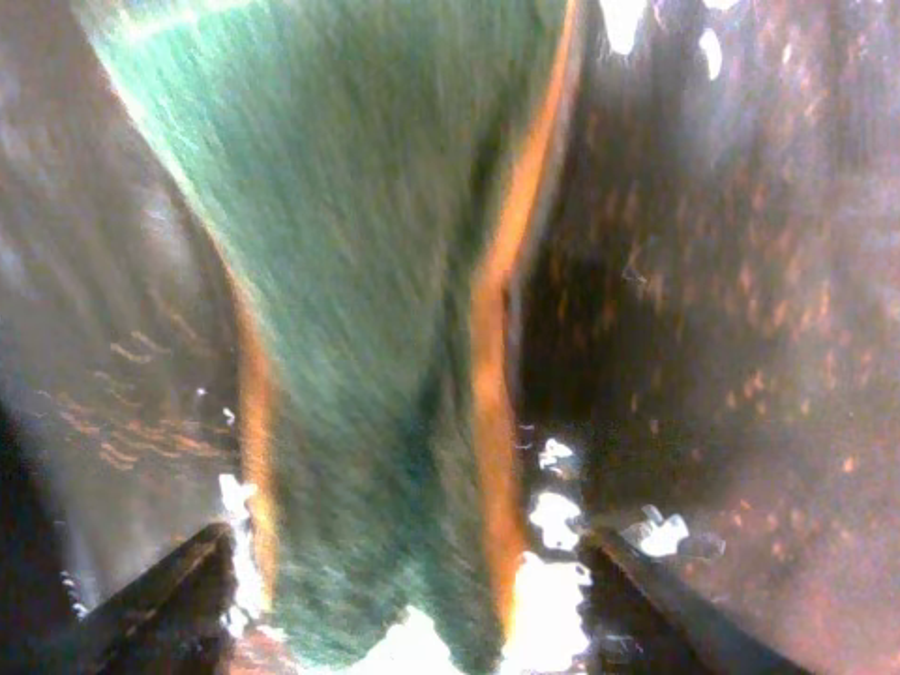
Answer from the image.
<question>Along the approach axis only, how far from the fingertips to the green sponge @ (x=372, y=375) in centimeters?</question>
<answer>1.9</answer>
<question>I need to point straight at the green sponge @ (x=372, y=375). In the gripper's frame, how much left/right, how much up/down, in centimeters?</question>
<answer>0.5 left, 2.2 up</answer>
